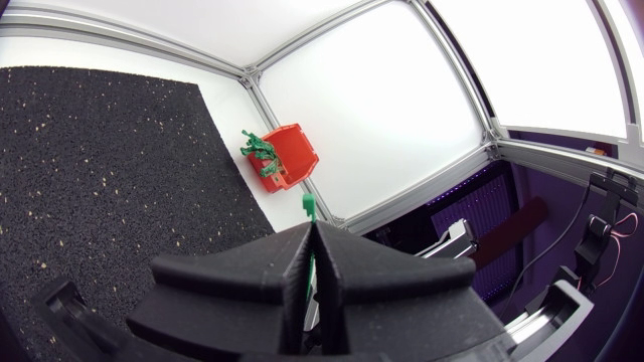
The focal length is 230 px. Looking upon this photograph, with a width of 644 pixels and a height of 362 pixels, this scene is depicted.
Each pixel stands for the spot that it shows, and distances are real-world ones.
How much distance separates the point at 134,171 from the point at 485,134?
1.04 m

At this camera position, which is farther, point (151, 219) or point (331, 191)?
point (331, 191)

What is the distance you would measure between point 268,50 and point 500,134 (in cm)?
94.8

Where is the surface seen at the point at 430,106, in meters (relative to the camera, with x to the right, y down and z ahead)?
(0.440, -0.217, 0.755)

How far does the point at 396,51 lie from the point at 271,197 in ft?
2.23

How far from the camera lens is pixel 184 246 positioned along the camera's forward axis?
269 millimetres

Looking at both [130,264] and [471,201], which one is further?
[471,201]

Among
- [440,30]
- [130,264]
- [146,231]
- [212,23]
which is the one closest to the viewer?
[130,264]

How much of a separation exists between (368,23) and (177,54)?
677 mm

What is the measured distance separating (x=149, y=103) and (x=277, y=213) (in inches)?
16.19

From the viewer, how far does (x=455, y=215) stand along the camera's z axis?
234.1 cm

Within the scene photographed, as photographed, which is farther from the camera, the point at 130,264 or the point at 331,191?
the point at 331,191

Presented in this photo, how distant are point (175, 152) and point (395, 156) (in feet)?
2.36

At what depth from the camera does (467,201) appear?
7.526 ft

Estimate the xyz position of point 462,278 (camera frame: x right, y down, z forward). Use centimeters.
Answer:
(3.2, 2.4, 3.7)

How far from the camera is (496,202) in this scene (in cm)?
221.2

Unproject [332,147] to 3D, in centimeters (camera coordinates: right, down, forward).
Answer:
(7.5, -6.3, 85.1)

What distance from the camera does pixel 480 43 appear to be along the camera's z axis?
519 mm

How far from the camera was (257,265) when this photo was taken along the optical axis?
4.7cm

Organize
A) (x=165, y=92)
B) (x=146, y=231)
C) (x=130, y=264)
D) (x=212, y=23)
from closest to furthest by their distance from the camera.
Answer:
1. (x=130, y=264)
2. (x=146, y=231)
3. (x=165, y=92)
4. (x=212, y=23)

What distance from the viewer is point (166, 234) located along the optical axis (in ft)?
0.82

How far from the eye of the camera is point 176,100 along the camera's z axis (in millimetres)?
395

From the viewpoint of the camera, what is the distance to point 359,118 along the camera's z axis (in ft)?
2.67
